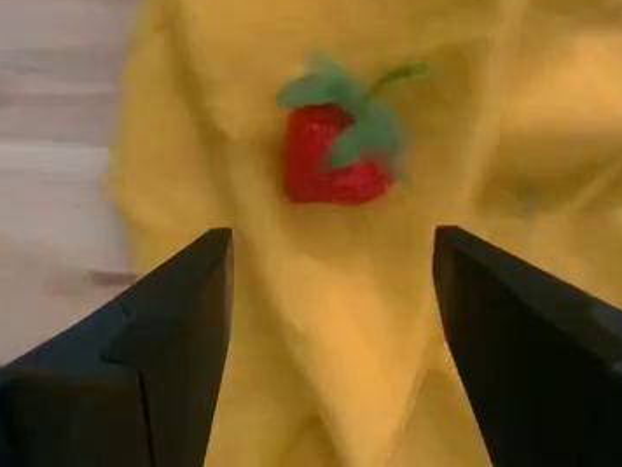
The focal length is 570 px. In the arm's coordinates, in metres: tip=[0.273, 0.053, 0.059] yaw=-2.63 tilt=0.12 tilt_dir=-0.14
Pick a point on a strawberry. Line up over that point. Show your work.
Strawberry: pixel (336, 154)
Where the gripper would land: (342, 191)
Error right in the image ~ -0.002 m
Error up in the image ~ 0.010 m
Image right, in the arm's axes = (cos(yaw), sin(yaw)) = (cos(-2.63), sin(-2.63)) = (-0.872, -0.490)
Image up, in the arm's axes = (-sin(yaw), cos(yaw)) = (0.490, -0.872)
Move = error right * image right + error up * image up = -0.002 * (-0.872, -0.490) + 0.010 * (0.490, -0.872) = (0.007, -0.008) m
New position = tip + move = (0.273, 0.053) + (0.007, -0.008) = (0.280, 0.045) m
Distance to move = sqrt(0.007**2 + (-0.008)**2) = 0.011 m
Already lined up (within 0.02 m)? 0.011 < 0.02, so yes
